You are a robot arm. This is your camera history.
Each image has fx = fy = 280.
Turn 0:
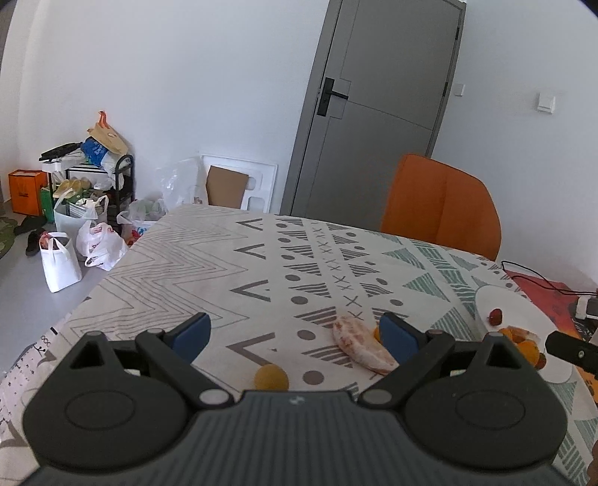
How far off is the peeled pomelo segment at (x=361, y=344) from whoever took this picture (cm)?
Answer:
24 centimetres
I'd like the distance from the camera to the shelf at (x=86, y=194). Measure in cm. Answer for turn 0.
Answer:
123 centimetres
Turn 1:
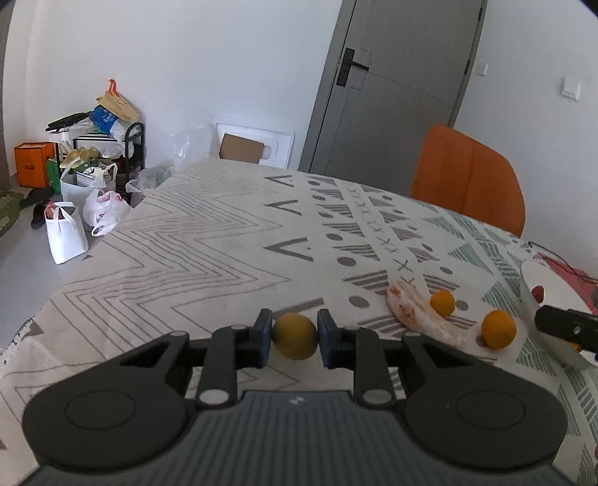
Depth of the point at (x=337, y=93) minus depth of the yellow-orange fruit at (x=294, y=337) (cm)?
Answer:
123 centimetres
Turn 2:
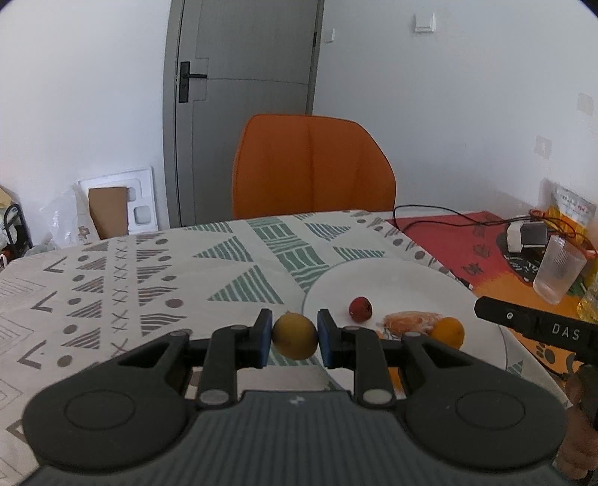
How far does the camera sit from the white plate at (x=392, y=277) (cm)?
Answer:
30 centimetres
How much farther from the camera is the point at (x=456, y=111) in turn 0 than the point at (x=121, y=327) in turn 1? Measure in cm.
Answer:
118 centimetres
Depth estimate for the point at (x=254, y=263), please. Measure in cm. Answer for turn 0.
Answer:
35 centimetres
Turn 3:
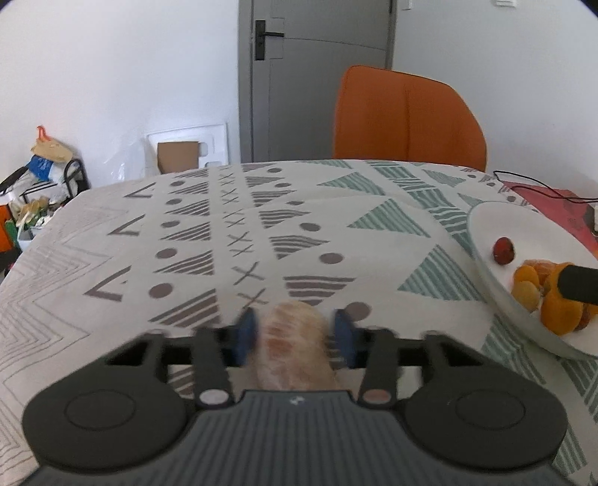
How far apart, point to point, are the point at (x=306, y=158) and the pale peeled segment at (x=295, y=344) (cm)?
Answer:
156 centimetres
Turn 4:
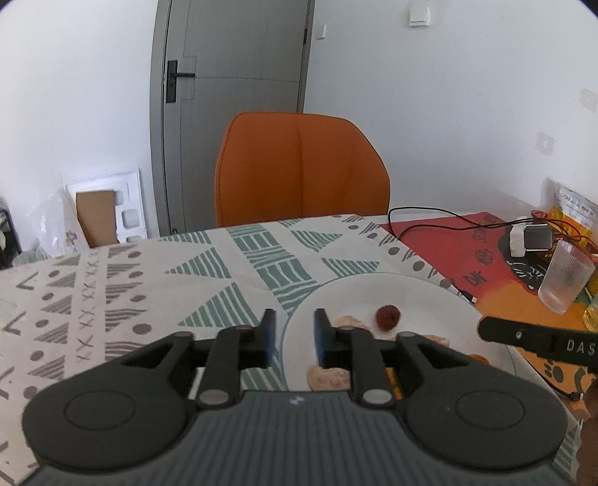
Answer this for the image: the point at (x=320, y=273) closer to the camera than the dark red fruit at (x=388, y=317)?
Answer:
no
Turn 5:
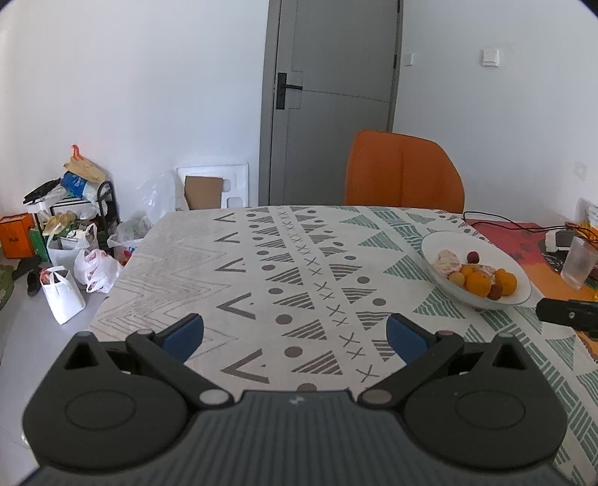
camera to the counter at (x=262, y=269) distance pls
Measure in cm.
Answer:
38 centimetres
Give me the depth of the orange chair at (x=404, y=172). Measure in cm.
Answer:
87 centimetres
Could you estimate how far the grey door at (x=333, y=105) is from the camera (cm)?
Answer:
155 centimetres
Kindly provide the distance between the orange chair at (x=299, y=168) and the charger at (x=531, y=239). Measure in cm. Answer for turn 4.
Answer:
57 centimetres
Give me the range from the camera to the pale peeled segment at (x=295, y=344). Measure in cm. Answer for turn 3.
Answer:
12 centimetres
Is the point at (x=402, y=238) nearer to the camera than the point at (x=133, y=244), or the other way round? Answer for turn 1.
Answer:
the point at (x=133, y=244)
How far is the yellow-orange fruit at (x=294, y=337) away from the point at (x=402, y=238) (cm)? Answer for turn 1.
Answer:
24 centimetres
